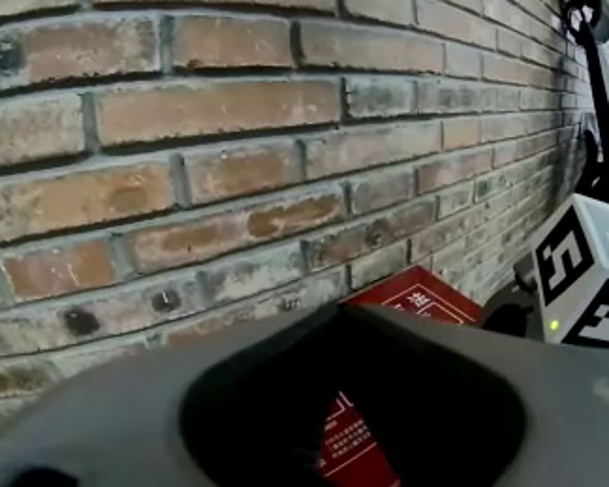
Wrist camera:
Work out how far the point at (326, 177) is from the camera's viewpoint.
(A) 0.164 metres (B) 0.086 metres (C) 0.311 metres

(C)

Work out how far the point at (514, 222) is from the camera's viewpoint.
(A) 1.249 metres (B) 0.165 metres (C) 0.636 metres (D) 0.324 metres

(C)

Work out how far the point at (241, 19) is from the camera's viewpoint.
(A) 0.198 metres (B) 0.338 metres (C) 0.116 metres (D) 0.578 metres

(A)

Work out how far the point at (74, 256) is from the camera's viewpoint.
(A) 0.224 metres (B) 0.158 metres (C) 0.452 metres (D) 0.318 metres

(A)

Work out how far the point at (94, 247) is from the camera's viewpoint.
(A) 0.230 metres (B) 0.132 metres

(A)

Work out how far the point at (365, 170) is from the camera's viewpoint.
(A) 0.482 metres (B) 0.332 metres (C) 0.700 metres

(B)

